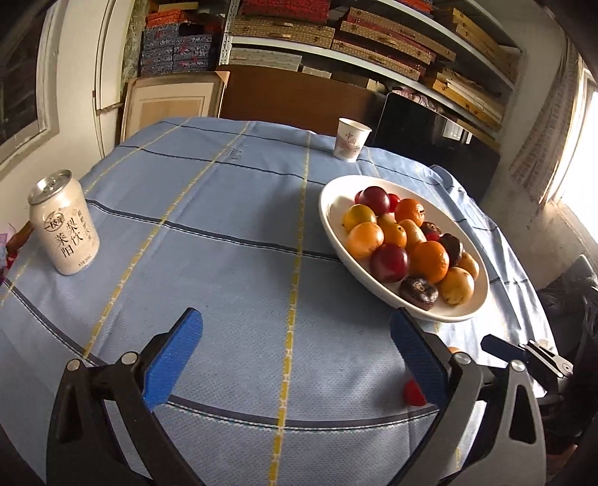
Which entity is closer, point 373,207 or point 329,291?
point 329,291

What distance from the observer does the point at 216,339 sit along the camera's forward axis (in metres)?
0.156

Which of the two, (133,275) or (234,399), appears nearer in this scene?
(234,399)

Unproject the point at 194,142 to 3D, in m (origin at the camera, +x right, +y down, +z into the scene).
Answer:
(-0.197, -0.203, 0.385)

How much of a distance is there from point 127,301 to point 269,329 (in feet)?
0.413

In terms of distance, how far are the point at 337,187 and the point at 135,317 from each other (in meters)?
0.271

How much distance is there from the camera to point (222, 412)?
0.388 ft

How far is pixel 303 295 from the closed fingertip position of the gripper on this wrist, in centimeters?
7.2

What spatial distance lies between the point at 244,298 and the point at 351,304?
96 millimetres

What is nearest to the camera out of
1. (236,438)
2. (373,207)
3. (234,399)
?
(236,438)

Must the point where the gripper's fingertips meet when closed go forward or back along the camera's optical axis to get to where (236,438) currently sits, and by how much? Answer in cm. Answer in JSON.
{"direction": "back", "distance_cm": 2.4}

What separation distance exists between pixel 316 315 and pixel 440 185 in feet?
1.742

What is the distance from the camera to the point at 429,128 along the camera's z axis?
1.013 meters

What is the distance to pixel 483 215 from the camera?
449 mm

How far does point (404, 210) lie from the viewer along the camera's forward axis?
0.927ft

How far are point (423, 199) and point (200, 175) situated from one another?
0.358 metres

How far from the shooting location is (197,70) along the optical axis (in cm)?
95.5

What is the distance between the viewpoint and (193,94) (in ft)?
3.091

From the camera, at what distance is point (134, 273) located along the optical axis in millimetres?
174

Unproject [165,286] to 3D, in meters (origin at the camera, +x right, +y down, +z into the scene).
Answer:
(-0.113, 0.034, 0.175)

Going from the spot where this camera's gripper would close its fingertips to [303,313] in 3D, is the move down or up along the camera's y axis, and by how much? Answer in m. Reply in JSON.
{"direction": "down", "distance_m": 0.021}

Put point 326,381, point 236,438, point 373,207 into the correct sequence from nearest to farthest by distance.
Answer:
point 236,438 < point 326,381 < point 373,207

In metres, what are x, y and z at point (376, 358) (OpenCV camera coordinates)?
(0.067, 0.094, 0.169)

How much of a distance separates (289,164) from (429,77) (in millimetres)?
1277

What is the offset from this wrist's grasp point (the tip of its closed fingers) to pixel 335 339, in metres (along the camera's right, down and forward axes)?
(0.033, 0.041, 0.046)

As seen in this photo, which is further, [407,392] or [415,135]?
[415,135]

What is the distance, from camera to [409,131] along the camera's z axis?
3.427ft
